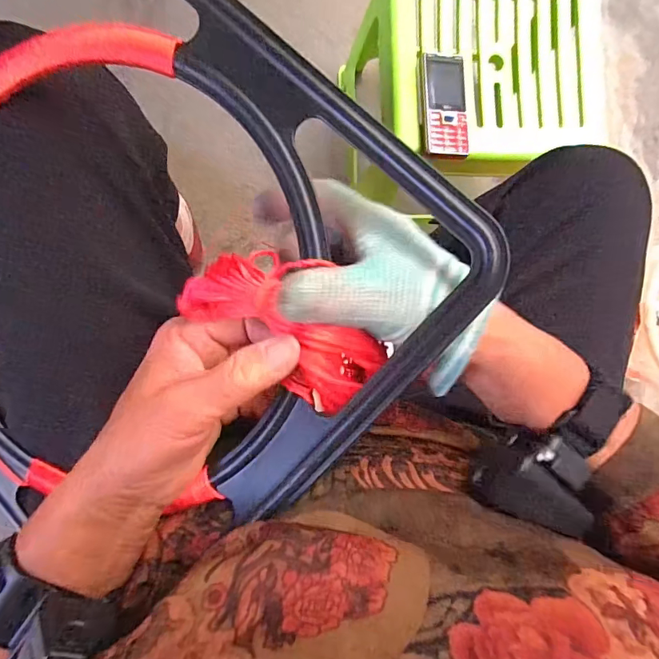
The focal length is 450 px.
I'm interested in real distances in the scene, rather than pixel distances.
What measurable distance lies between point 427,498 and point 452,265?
0.395ft

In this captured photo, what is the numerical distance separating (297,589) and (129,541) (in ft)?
0.352

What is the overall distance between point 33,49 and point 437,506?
1.066ft

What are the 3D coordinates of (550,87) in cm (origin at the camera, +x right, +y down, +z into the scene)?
(28.0, -30.7, 56.6)

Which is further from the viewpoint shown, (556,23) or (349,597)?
(556,23)

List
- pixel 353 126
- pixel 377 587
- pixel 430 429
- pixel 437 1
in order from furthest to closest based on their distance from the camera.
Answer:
pixel 437 1
pixel 430 429
pixel 353 126
pixel 377 587

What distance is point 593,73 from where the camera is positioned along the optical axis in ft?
1.878

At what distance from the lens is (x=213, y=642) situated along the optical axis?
0.170 meters

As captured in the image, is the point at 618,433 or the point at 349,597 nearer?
the point at 349,597

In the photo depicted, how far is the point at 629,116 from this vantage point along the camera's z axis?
87.3 centimetres

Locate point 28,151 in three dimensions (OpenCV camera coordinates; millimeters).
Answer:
(-191, -113, 284)

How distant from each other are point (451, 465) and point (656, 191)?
2.974 feet

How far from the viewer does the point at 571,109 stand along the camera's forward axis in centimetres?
56.6

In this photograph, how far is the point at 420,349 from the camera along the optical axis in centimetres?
21.8

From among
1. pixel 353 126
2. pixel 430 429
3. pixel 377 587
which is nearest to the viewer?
pixel 377 587

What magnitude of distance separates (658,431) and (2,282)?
408mm

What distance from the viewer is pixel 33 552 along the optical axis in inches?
8.52

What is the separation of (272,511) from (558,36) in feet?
2.162

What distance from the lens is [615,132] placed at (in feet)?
2.833

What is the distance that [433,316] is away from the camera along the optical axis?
215 millimetres

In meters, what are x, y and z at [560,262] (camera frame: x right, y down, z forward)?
(0.191, -0.055, 0.370)

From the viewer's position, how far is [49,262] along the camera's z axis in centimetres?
30.0
